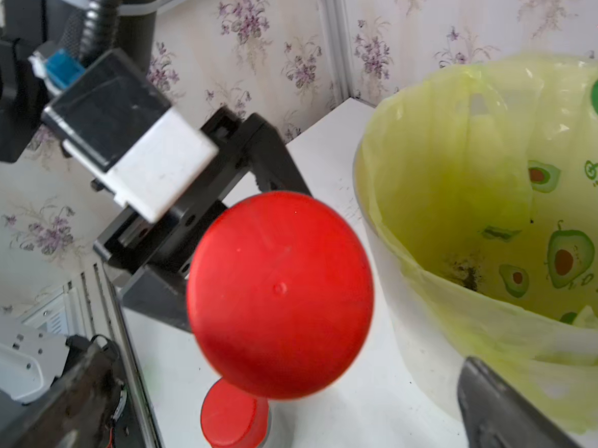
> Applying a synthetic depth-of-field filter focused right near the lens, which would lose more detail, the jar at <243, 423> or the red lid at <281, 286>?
The jar.
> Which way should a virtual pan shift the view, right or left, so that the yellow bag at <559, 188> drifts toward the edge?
Left.
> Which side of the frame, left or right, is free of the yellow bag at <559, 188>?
Left.
